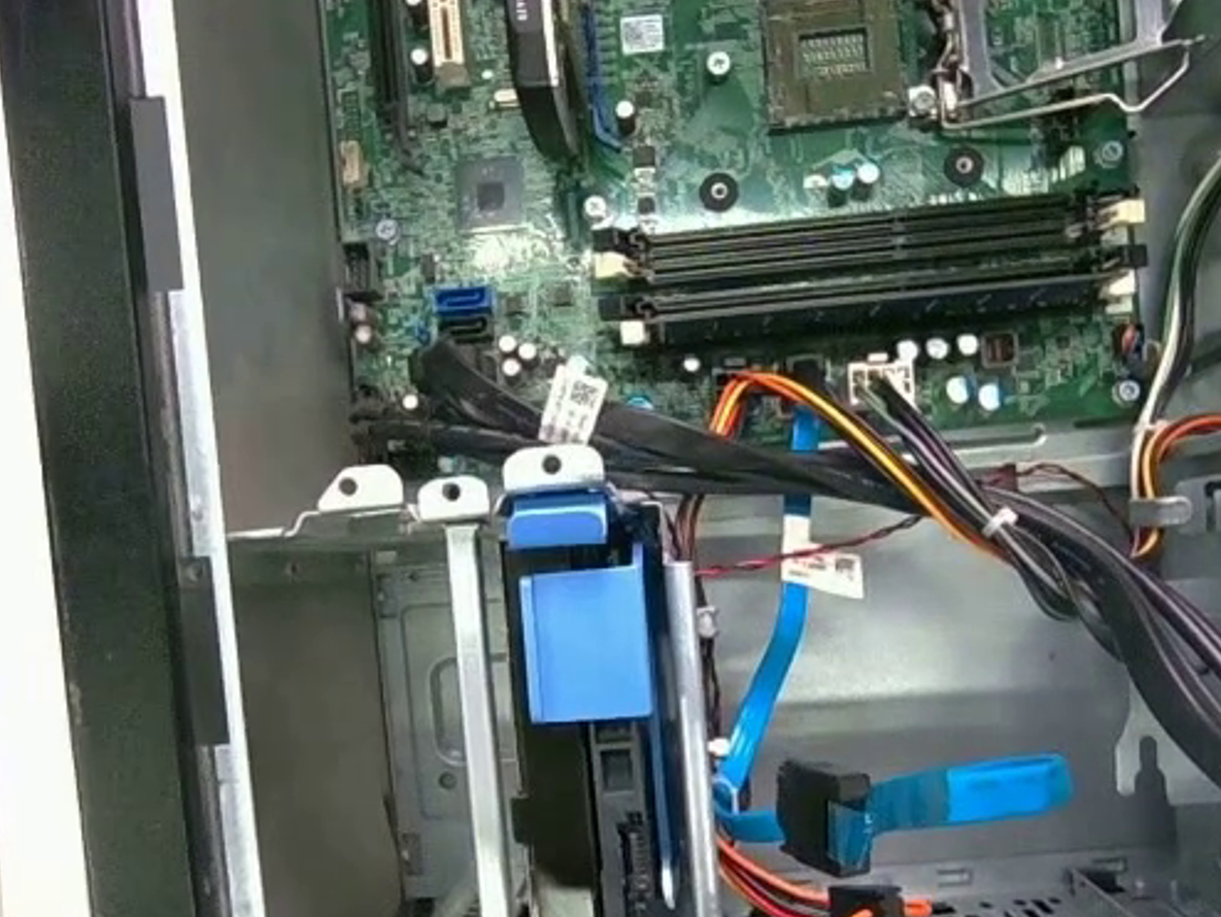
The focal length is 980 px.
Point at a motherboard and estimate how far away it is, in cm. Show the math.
Pixel: (673, 189)
Edges: (342, 210), (1138, 210)
Size in the image = 1138 − 342 = 796 px
Real size ≈ 23.9 cm
Distance = focal length × real size ÷ size in the image = 980 × 23.9 ÷ 796 = 29.4 cm
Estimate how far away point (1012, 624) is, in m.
0.322
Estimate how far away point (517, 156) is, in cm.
30.7
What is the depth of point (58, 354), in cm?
15.7
